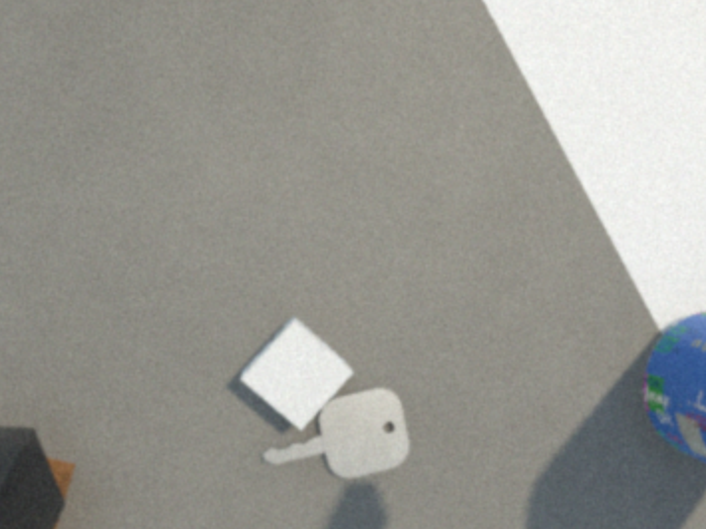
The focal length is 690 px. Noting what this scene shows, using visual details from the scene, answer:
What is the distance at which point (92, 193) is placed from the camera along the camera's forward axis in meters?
0.22

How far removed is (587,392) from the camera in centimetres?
23.9

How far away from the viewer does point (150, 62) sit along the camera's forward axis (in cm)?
22.4

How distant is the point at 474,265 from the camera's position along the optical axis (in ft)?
0.77

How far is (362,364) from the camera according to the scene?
23.1 cm

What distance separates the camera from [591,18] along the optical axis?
0.24 meters

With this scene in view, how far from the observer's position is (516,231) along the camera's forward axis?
235mm

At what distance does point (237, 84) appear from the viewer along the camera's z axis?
0.23 m
